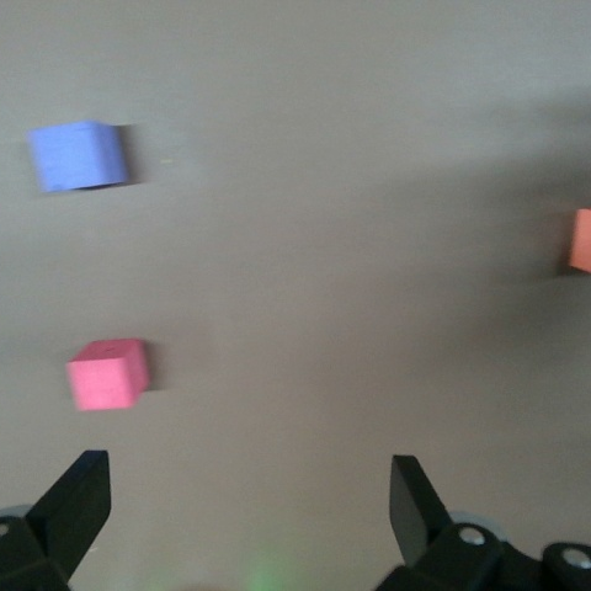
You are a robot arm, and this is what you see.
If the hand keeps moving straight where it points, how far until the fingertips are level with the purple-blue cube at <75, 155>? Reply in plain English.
In the pointing direction, the distance still to close between the jaws and the purple-blue cube at <75, 155> is 30.2 centimeters.
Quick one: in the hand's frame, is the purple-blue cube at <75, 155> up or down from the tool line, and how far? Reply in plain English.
In end-effector coordinates, the vertical delta from the gripper's pointing axis to the purple-blue cube at <75, 155> is 17.4 centimeters up.
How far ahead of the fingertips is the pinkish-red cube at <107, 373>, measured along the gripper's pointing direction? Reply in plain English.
Moving straight along its axis, the tool tip reaches the level of the pinkish-red cube at <107, 373> after 34.3 centimeters.
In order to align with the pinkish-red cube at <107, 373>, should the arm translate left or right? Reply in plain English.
Aligning the TCP with the pinkish-red cube at <107, 373> requires a shift to the left.
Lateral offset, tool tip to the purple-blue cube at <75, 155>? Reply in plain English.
Compared with the fingertips, the purple-blue cube at <75, 155> sits off to the side by 18.5 centimeters left.
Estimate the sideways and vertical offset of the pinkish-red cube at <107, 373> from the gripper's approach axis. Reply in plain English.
To line the gripper up with the pinkish-red cube at <107, 373> in its own frame, it should move 17.6 centimeters left and 4.6 centimeters down.
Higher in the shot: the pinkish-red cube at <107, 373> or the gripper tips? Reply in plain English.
The pinkish-red cube at <107, 373> is higher in the shot.
